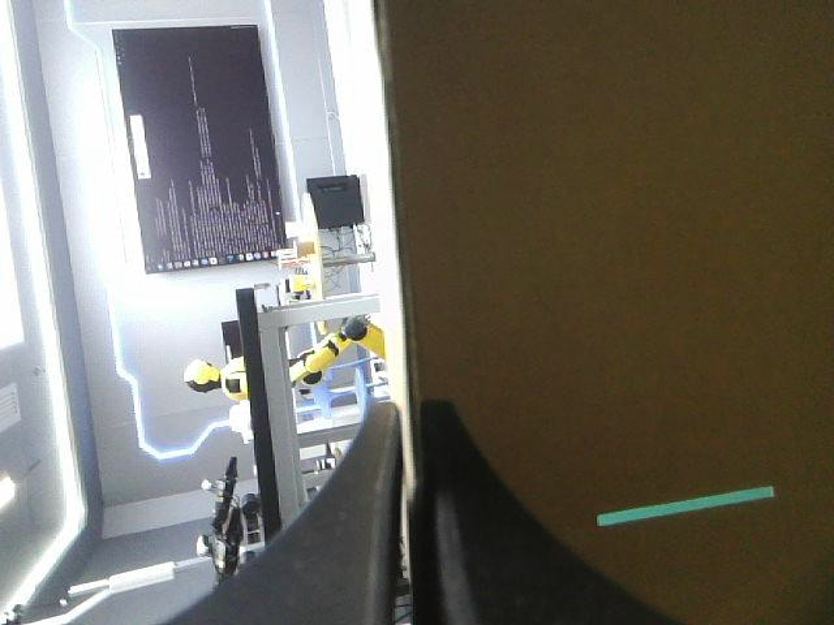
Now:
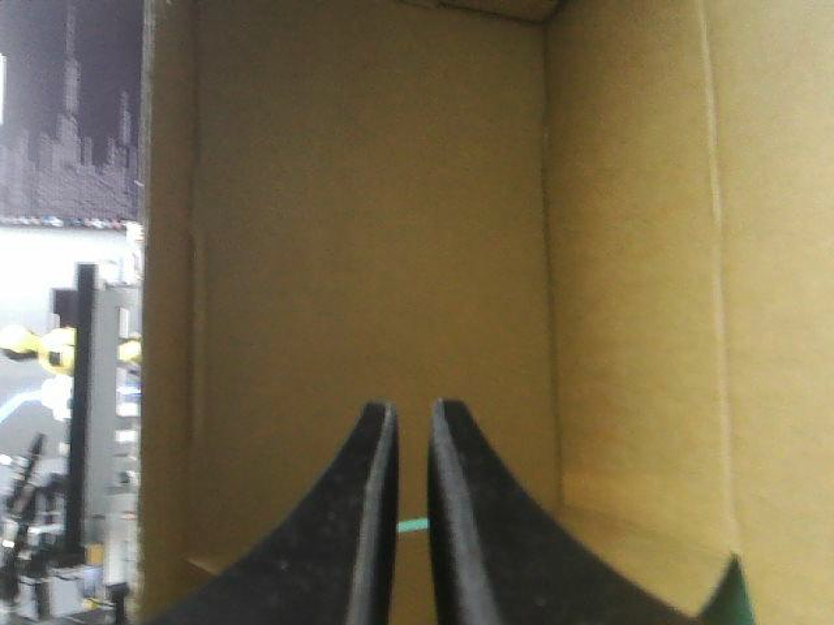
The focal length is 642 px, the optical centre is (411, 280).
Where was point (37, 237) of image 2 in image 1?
[201, 277]
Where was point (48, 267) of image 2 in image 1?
[214, 303]
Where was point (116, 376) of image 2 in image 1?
[289, 397]
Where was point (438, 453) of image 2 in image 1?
on the gripper
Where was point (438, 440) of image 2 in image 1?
on the gripper
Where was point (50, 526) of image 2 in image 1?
[254, 544]
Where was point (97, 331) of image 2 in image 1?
[262, 355]
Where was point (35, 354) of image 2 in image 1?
[217, 384]
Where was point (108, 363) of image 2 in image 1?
[278, 384]
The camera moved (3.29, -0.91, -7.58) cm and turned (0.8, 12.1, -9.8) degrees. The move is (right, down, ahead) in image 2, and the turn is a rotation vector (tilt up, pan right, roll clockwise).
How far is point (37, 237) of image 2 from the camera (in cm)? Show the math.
Same point in image 1: (201, 277)
Lens distortion: small
Corrected for the turn = (201, 277) rotated by (-0.8, -12.1, 9.8) degrees = (41, 234)
Disparity in x = 41 - 37 = 4 px, too small to triangulate
Depth by eye ≈ 516.0 cm
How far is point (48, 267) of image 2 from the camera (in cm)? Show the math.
Same point in image 1: (214, 303)
Lens distortion: small
Corrected for the turn = (214, 303) rotated by (-0.8, -12.1, 9.8) degrees = (51, 265)
Disparity in x = 51 - 48 = 3 px, too small to triangulate
Depth by eye ≈ 511.9 cm
